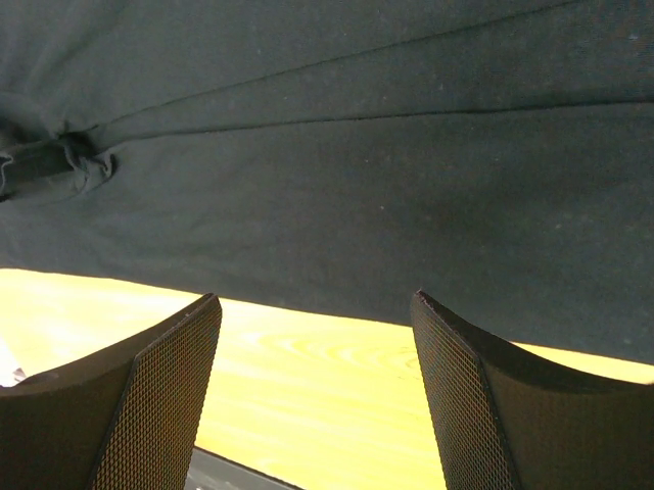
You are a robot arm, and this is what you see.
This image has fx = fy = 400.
Need depth of pixel [461, 459] from the camera.
Options: 6.2 cm | 14.5 cm | 9.5 cm
9.5 cm
Pixel [95, 105] — depth?
Options: 28.6 cm | 44.7 cm
28.6 cm
So how far away from us is pixel [551, 228] in this picture?
Options: 17.9 cm | 8.4 cm | 38.2 cm
17.9 cm
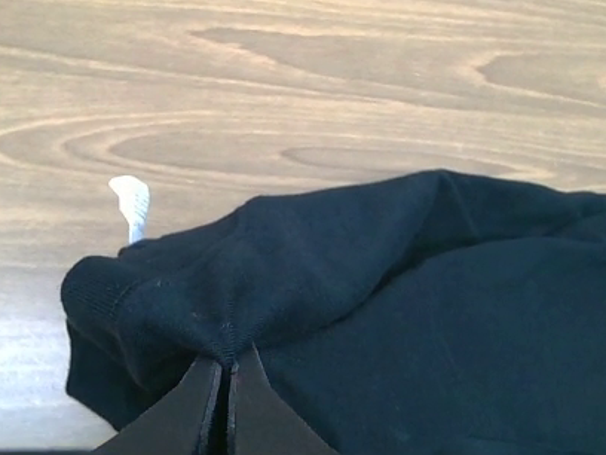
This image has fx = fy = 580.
Need depth of pixel [199, 189] from the camera.
Options: 31.4 cm | 53.3 cm
31.4 cm
Pixel [140, 143] — depth?
Options: 31.2 cm | 22.0 cm
31.2 cm
So how far away from us is pixel [513, 232] in this picture?
Options: 19.1 cm | 37.2 cm | 5.1 cm | 9.9 cm
37.2 cm
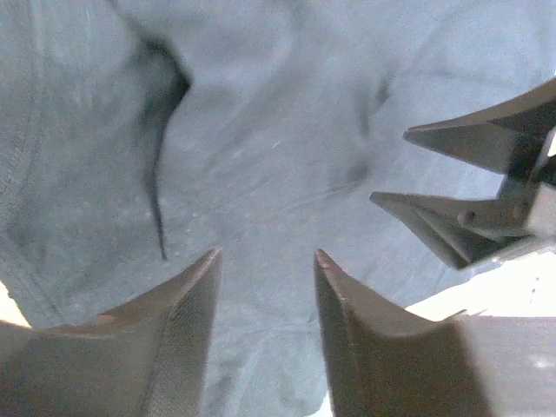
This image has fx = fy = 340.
Need depth of pixel [345, 118] from the camera.
Options: 13.6 cm | 52.3 cm | 26.6 cm
26.6 cm
Pixel [261, 41] — depth?
Options: 10.6 cm | 20.8 cm | 5.4 cm | 40.6 cm
20.8 cm
So how far away from us is pixel [342, 353] in this picture?
Options: 8.2 cm | 4.7 cm
8.2 cm
